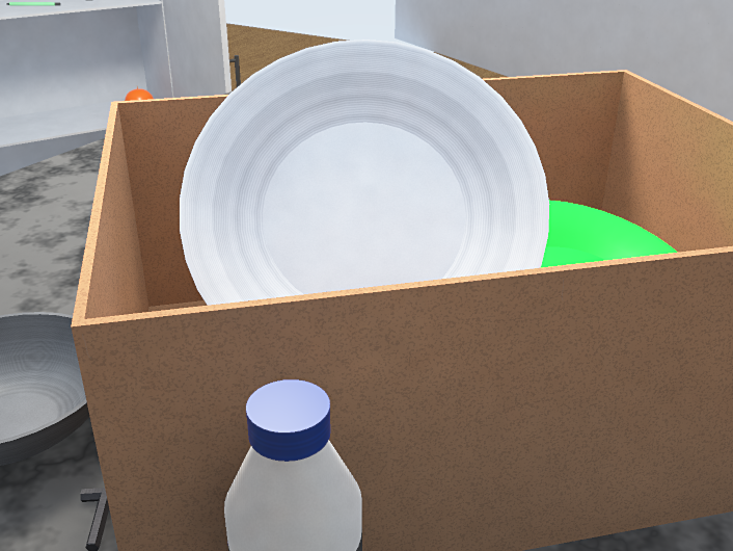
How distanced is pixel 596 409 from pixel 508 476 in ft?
0.179

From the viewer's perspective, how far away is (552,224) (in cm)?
52.4

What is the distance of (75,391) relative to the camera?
524mm

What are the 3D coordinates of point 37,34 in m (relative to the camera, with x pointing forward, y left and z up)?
(2.100, 0.886, 0.648)

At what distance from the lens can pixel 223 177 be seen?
0.459 m

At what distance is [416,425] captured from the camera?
359mm

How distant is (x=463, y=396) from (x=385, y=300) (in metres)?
0.067

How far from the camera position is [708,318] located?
369 millimetres

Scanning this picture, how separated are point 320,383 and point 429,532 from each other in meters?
0.115

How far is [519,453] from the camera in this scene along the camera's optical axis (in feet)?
1.256

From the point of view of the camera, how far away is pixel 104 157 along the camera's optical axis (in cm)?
45.4

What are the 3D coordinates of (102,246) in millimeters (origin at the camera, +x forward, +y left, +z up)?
(377, 128, 14)

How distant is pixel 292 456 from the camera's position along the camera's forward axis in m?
0.273

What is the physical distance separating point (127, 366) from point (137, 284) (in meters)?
0.250

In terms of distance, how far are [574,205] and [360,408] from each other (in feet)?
0.851

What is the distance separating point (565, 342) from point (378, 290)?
3.75 inches

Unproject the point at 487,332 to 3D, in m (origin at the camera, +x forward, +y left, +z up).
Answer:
(0.342, -0.053, -0.025)

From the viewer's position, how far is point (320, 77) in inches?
18.73
